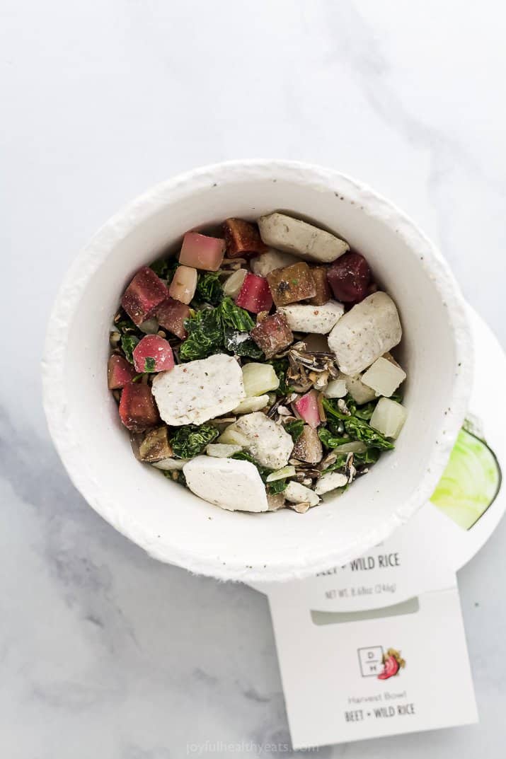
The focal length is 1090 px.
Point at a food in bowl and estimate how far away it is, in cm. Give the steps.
Location: (258, 365)
Endpoints: (126, 288), (393, 445)
Size in the image = sqrt((393 - 126)**2 + (445 - 288)**2) = 310 px
Physical size ~ 11.1 cm
Depth = focal length * physical size / size in the image = 1090 * 11.1 / 310 = 39.0 cm
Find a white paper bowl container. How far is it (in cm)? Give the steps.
Location: (174, 503)
Endpoints: (68, 470), (451, 276)
Size in the image = sqrt((451 - 68)**2 + (470 - 276)**2) = 429 px
Physical size ~ 14.4 cm
Depth = focal length * physical size / size in the image = 1090 * 14.4 / 429 = 36.6 cm
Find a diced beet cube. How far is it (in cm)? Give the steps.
Location: (144, 295)
Endpoints: (132, 321), (153, 271)
Size in the image = sqrt((153 - 132)**2 + (321 - 271)**2) = 54 px
Physical size ~ 1.9 cm
Depth = focal length * physical size / size in the image = 1090 * 1.9 / 54 = 38.4 cm
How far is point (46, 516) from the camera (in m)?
0.457
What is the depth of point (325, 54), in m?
0.448
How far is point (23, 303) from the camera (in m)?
0.448
